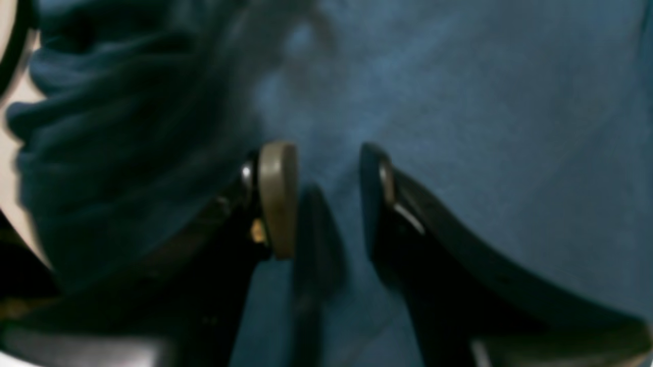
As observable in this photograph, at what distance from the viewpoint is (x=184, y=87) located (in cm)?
12.8
